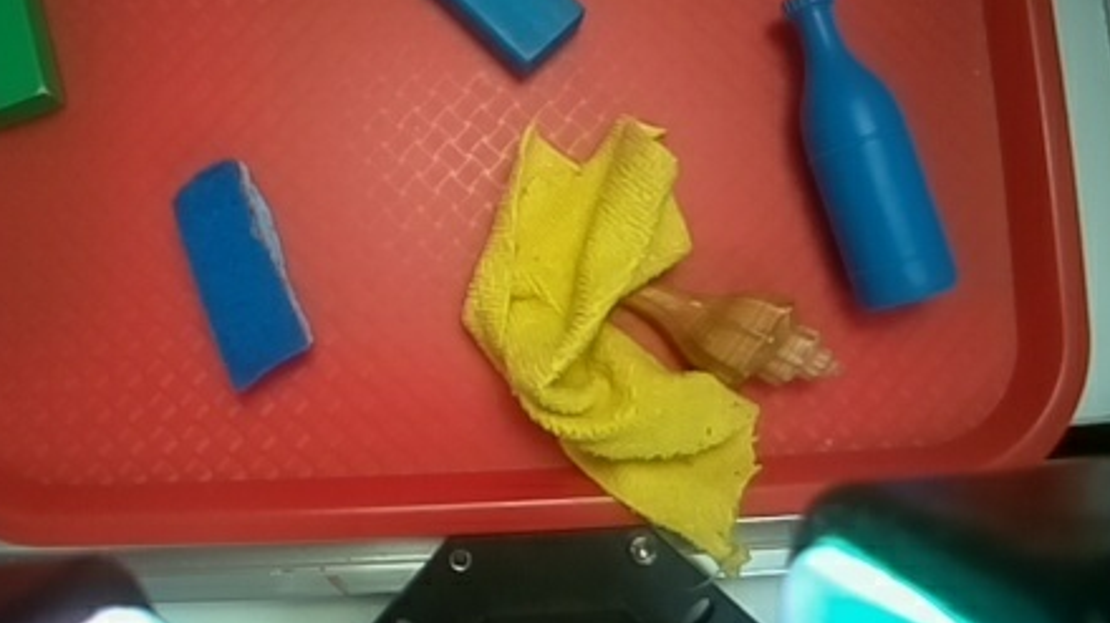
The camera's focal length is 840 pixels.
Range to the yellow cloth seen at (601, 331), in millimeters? 276
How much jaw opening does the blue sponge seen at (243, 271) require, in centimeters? 3.1
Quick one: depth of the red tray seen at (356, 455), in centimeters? 28.4
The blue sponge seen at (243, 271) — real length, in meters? 0.073
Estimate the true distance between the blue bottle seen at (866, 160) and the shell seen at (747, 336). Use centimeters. 7.1
